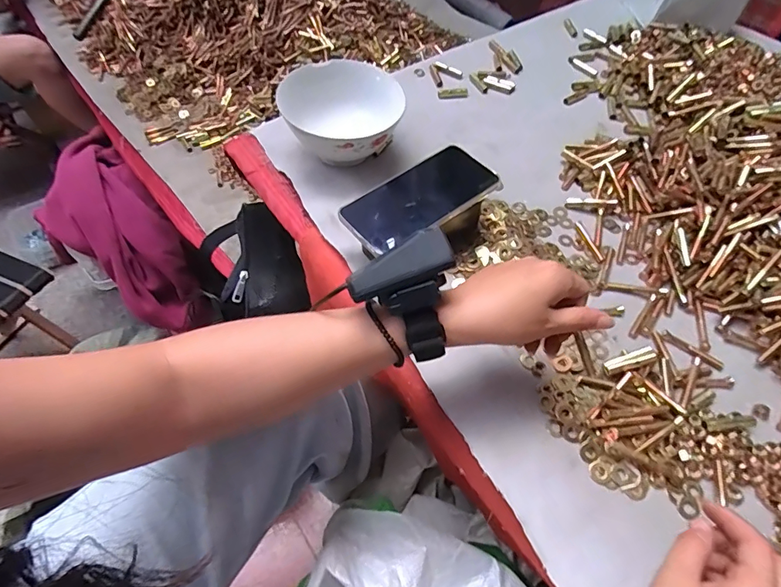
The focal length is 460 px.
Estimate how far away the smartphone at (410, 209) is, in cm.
47.1
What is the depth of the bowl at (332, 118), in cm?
56.1
